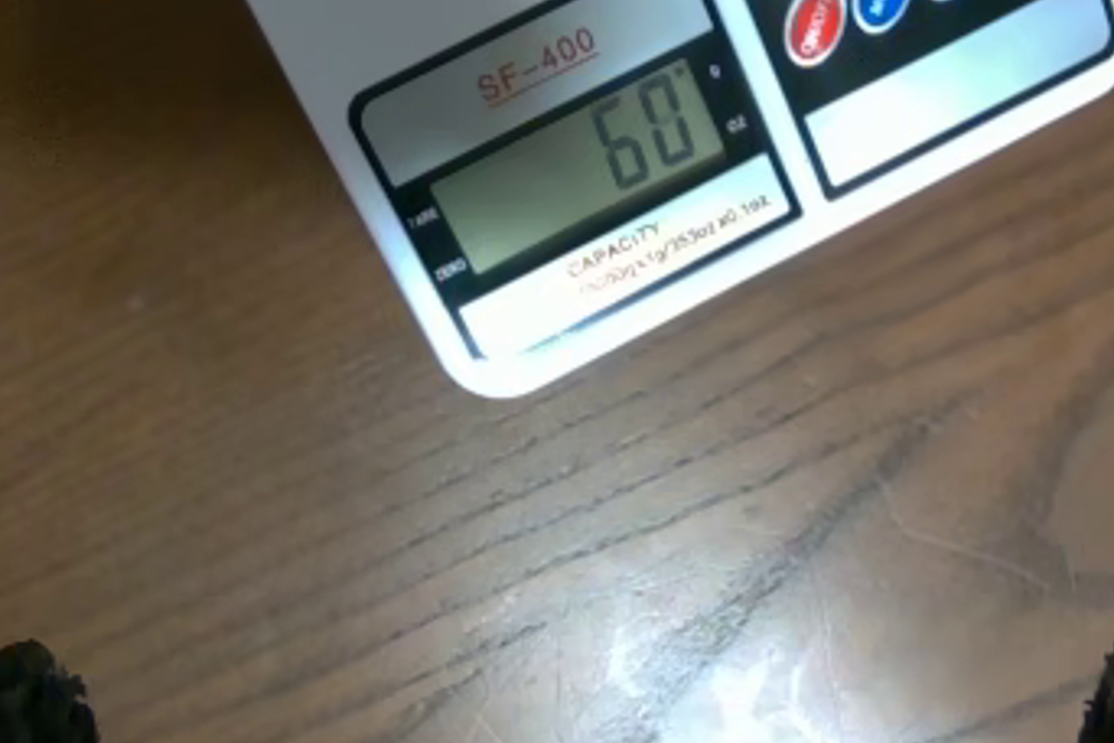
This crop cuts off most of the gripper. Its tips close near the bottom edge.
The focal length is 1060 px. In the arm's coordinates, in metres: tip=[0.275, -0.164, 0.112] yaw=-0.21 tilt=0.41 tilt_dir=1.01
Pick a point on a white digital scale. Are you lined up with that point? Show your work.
White digital scale: pixel (672, 1)
Spot straight below the gripper: (507, 474)
Error right in the image ≈ 0.027 m
Error up in the image ≈ 0.089 m
Image right, in the arm's axes = (cos(yaw), sin(yaw)) = (cos(-0.21), sin(-0.21)) = (0.978, -0.208)
Image up, in the arm's axes = (-sin(yaw), cos(yaw)) = (0.208, 0.978)
Move = error right × image right + error up × image up = 0.027 × (0.978, -0.208) + 0.089 × (0.208, 0.978) = (0.045, 0.081) m
New position = tip + move = (0.275, -0.164) + (0.045, 0.081) = (0.320, -0.083) m
Length of the move = √(0.045² + 0.081²) = 0.093 m
Lined up (within 0.02 m)? 0.093 ≥ 0.02, so no
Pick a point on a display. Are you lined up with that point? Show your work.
Display: pixel (630, 148)
Spot straight below the gripper: (507, 474)
Error right in the image ≈ 0.021 m
Error up in the image ≈ 0.063 m
Image right, in the arm's axes = (cos(yaw), sin(yaw)) = (cos(-0.21), sin(-0.21)) = (0.978, -0.208)
Image up, in the arm's axes = (-sin(yaw), cos(yaw)) = (0.208, 0.978)
Move = error right × image right + error up × image up = 0.021 × (0.978, -0.208) + 0.063 × (0.208, 0.978) = (0.034, 0.057) m
New position = tip + move = (0.275, -0.164) + (0.034, 0.057) = (0.309, -0.107) m
Length of the move = √(0.034² + 0.057²) = 0.066 m
Lined up (within 0.02 m)? 0.066 ≥ 0.02, so no
